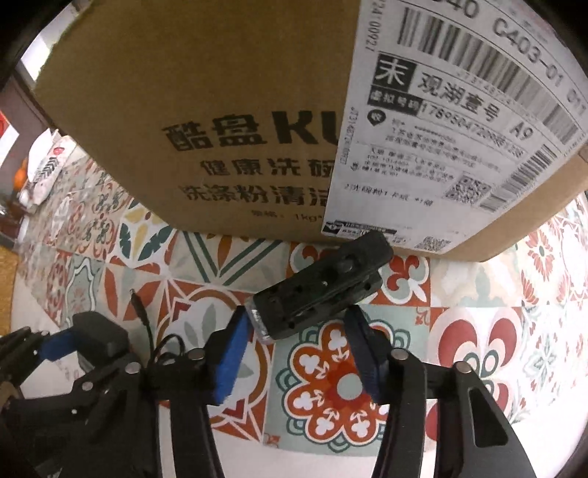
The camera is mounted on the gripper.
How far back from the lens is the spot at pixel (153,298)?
Its depth is about 14.4 cm.
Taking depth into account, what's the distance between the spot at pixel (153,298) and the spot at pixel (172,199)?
Around 8.5 cm, point to point.
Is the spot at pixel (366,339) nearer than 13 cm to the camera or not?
Yes
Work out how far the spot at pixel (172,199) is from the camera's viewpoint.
The spot at pixel (172,199) sits about 10.5 cm away.
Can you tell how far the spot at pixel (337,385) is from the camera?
Somewhere near 11.2 cm.
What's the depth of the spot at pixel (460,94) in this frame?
About 3.1 cm from the camera.
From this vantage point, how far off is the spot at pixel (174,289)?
Roughly 14.4 cm.
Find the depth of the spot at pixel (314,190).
Approximately 8.2 cm.
